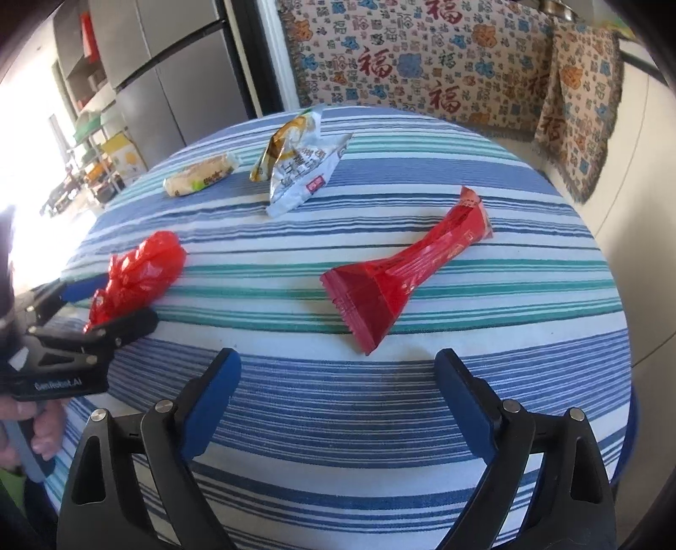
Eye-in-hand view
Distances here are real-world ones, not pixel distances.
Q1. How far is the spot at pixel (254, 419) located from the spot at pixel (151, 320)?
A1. ~10.3 cm

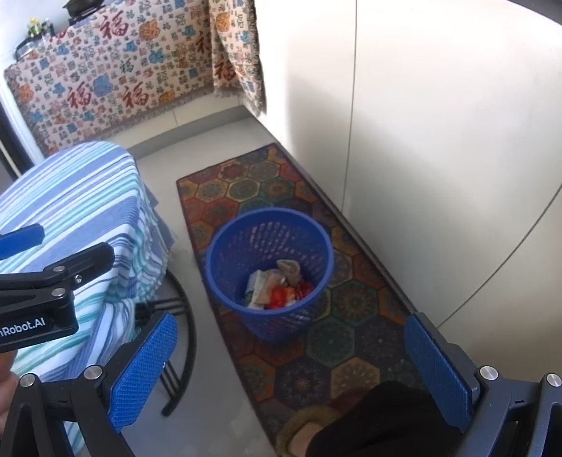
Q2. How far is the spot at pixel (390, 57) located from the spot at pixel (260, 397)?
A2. ~77.3 cm

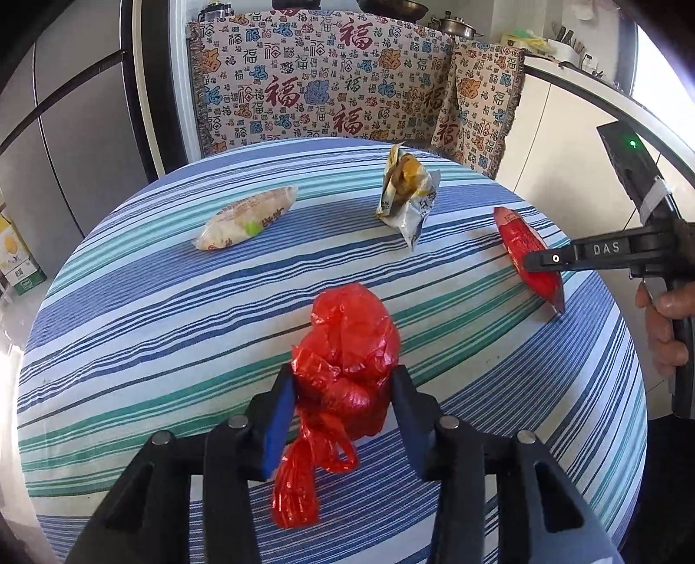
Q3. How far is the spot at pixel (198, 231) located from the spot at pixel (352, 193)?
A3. ~15.8 cm

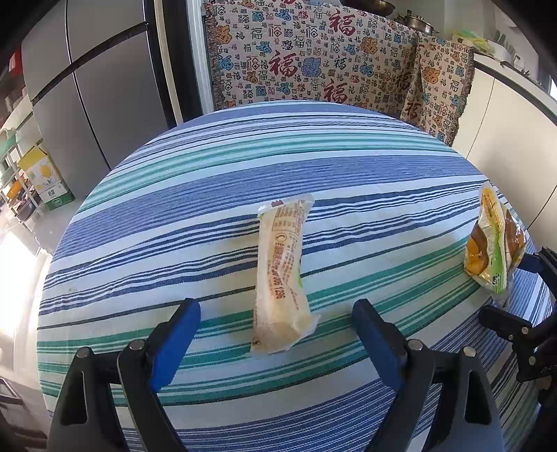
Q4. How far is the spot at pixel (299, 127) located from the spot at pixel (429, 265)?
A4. ~22.6 cm

